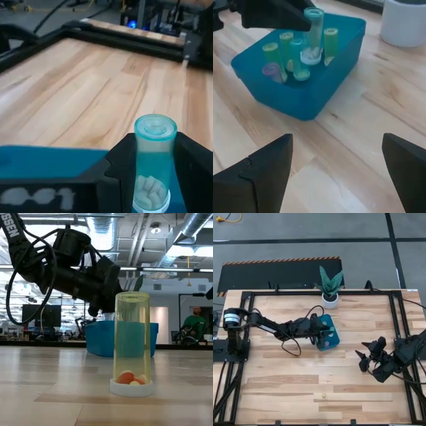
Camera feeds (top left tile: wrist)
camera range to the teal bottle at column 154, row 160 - 9 cm
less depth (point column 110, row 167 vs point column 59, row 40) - Point column 110, row 167
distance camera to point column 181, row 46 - 46 cm
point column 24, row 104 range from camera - 30 cm
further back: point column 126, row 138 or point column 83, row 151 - Point column 83, row 151
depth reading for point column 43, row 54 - 43 cm
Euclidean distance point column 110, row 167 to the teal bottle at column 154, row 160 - 4 cm
